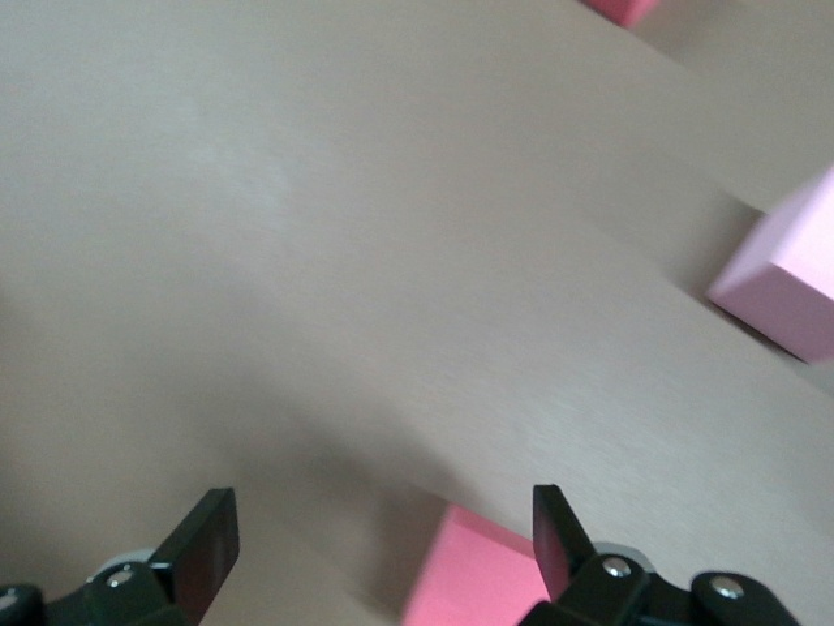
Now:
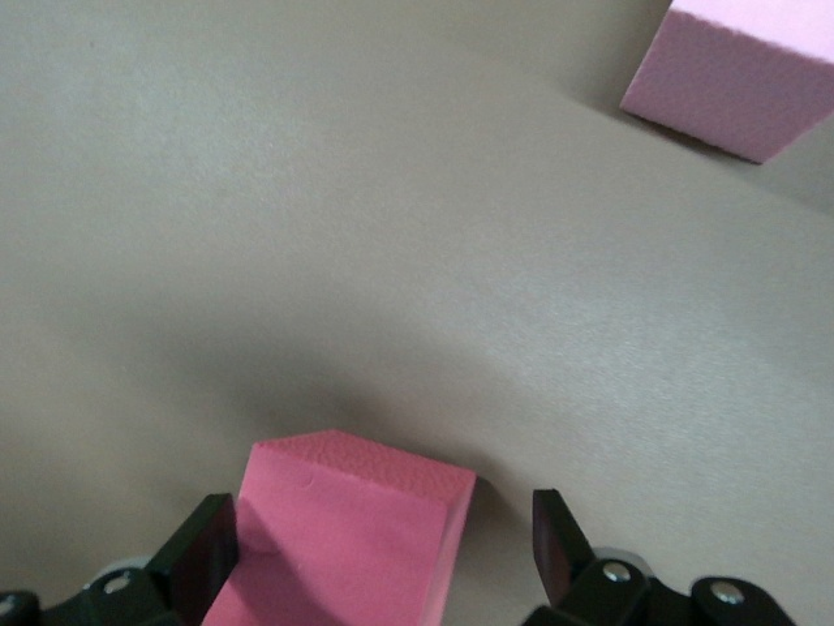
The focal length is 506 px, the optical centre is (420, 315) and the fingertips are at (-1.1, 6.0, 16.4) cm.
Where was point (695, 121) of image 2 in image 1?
[764, 324]
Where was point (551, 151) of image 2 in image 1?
[652, 319]
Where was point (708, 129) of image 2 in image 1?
[773, 331]
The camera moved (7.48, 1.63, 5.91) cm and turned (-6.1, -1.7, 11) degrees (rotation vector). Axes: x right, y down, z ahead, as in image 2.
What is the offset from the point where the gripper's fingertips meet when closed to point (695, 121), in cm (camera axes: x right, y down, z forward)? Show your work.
Same point in image 1: (764, 324)
Lens distortion: small
Without the rotation = (764, 324) rotated by (6.1, 1.7, -11) degrees = (780, 200)
Shift in x = 780 − 695 = 85 px
Pixels from centre = 780 − 420 = 360 px
Depth = (focal length × move right − pixels from centre × move ahead) ÷ shift = (506 × 7.48 − 360 × 5.91) ÷ 85 = (3784.88 − 2127.6) ÷ 85 = 1657.28 ÷ 85 = 19.5 cm
Right of the camera ≈ 10.8 cm
Down from the camera ≈ -7.5 cm
From the fingertips = (right, down, depth) − fingertips = (10.8, -7.5, 19.5) − (-1.1, 6.0, 16.4) = (11.9, -13.5, 3.1) cm
Between the fingers? no
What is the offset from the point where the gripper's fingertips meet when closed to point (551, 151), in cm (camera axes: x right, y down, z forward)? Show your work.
Same point in image 1: (652, 319)
Lens distortion: small
Without the rotation = (652, 319) rotated by (6.1, 1.7, -11) degrees = (664, 218)
Shift in x = 664 − 551 = 113 px
Pixels from centre = 664 − 420 = 244 px
Depth = (focal length × move right − pixels from centre × move ahead) ÷ shift = (506 × 7.48 − 244 × 5.91) ÷ 113 = (3784.88 − 1442.04) ÷ 113 = 2342.84 ÷ 113 = 20.7 cm
Right of the camera = (x − centre x) × depth ÷ focal length = (551 − 420) × 20.7 ÷ 506 = 5.4 cm
Down from the camera = (y − centre y) × depth ÷ focal length = (151 − 315) × 20.7 ÷ 506 = -6.7 cm
From the fingertips = (right, down, depth) − fingertips = (5.4, -6.7, 20.7) − (-1.1, 6.0, 16.4) = (6.5, -12.7, 4.3) cm
Between the fingers? no
